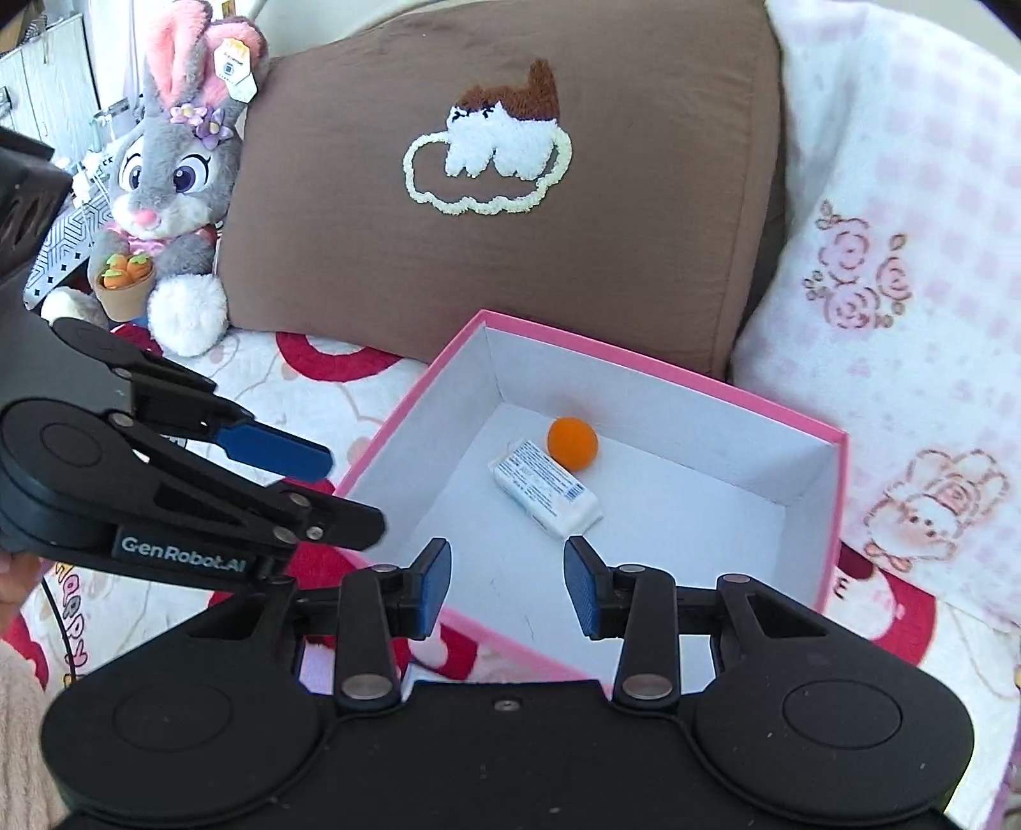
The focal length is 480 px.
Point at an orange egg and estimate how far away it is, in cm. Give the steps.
Position in the image: (572, 442)
Edge pixels: (550, 426), (594, 459)
Size in the image = √((594 - 550)² + (459 - 426)²) = 55 px
Physical size ≈ 4.3 cm
Distance from the camera = focal length × physical size / size in the image = 480 × 4.3 / 55 = 37.5 cm
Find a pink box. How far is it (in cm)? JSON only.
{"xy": [710, 479], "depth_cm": 36.9}
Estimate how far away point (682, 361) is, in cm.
32.3
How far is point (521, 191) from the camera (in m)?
0.292
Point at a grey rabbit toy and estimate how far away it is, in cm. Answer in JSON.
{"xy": [175, 168], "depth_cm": 40.8}
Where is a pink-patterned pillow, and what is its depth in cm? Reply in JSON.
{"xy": [884, 327], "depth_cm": 21.4}
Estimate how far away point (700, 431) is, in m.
0.335
